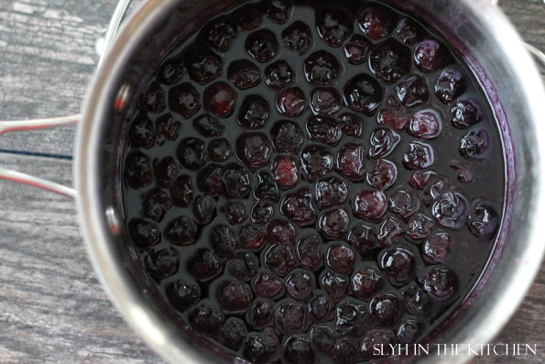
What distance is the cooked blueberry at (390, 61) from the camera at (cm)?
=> 31.1
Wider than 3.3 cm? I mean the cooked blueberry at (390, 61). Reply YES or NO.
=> NO
